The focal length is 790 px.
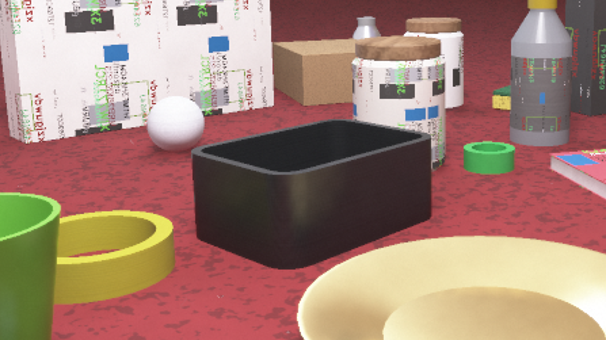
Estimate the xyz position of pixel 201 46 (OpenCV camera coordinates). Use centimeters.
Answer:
(-12.4, -15.3, 98.2)

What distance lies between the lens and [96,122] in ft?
3.04

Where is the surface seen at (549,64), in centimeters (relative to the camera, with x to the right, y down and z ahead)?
(24.8, -10.6, 76.5)

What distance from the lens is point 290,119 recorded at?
968 millimetres

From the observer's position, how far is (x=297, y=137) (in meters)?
0.62

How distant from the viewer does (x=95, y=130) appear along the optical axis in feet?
3.05

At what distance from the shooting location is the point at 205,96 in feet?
3.28

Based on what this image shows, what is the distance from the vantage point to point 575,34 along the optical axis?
36.44 inches

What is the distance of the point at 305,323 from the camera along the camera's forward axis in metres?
0.39

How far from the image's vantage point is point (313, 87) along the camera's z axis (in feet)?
3.44

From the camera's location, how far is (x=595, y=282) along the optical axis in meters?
0.43
